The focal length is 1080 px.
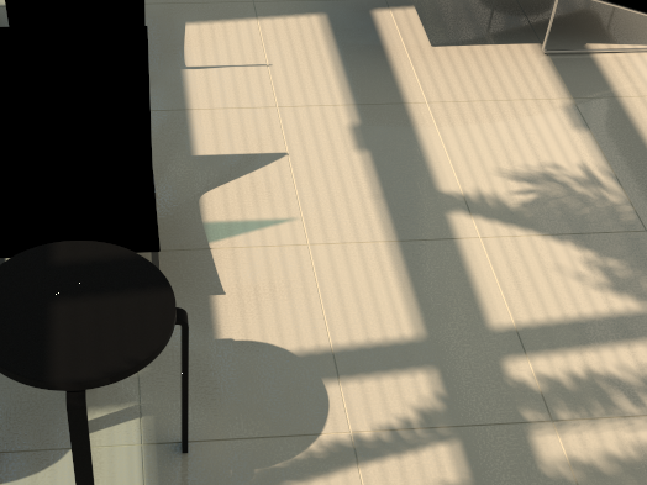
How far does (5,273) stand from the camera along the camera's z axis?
142 inches

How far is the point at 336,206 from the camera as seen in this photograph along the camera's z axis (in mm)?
5290

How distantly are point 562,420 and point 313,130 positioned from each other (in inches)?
85.0

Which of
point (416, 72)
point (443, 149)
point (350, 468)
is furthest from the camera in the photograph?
point (416, 72)

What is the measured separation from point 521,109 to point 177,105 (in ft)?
6.13

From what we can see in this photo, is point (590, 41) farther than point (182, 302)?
Yes

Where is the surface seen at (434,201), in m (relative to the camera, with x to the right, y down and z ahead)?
(0.53, -0.19, 5.38)

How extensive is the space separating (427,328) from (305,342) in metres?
0.54

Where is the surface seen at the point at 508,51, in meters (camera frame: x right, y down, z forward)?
(1.06, -1.09, 6.53)

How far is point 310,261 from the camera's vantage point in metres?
4.97

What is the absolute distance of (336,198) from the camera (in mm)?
5340

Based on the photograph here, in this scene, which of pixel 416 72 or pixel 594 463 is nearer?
pixel 594 463

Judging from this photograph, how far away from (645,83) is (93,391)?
376 cm

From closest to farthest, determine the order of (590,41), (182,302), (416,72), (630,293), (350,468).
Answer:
1. (350,468)
2. (182,302)
3. (630,293)
4. (416,72)
5. (590,41)

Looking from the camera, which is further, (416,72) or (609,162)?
(416,72)

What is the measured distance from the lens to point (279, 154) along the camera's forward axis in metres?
5.57

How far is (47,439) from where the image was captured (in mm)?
4032

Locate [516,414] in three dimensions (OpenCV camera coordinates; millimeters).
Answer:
(776, 695, 4369)

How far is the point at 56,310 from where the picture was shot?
11.5ft

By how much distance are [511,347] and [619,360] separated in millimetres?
451

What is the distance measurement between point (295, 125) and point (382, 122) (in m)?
0.46

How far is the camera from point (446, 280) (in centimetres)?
495

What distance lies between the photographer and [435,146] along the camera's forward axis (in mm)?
5744
